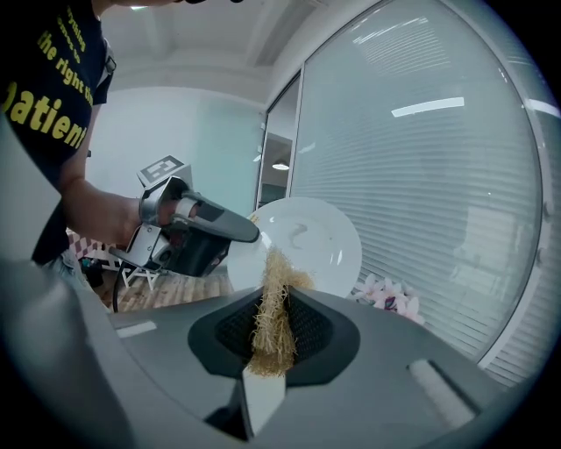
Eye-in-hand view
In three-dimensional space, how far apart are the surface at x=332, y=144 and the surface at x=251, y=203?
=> My estimate is 132.0 centimetres.
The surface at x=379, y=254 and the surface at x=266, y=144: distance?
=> ~180.1 centimetres
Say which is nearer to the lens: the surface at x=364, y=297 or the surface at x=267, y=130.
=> The surface at x=364, y=297 is closer.
